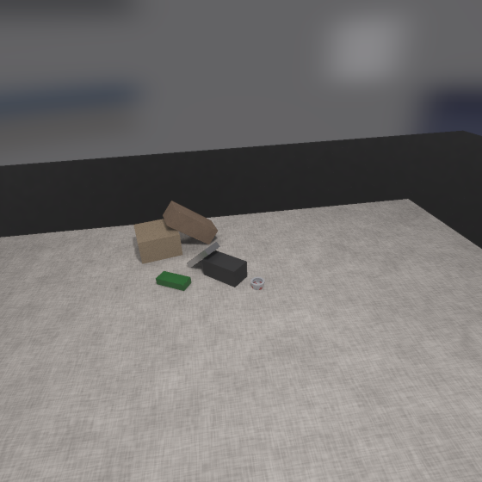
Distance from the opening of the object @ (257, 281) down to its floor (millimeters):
11
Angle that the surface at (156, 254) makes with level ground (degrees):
90
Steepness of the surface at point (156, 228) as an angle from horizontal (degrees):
0
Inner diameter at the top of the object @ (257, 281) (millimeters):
22
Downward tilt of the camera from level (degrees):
30
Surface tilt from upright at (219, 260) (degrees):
89
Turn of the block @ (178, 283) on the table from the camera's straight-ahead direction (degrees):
66
